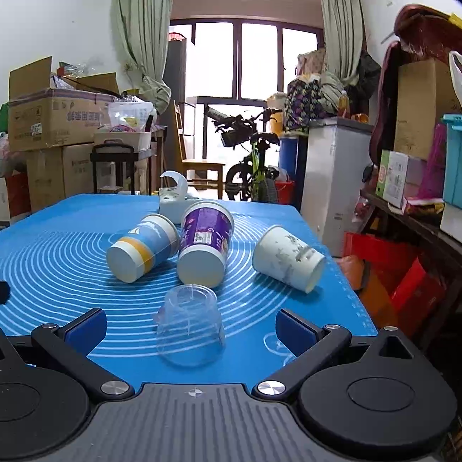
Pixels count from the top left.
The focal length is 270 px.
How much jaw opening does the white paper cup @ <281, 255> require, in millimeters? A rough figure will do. 55 millimeters
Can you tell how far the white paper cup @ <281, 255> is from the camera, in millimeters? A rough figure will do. 301 millimeters
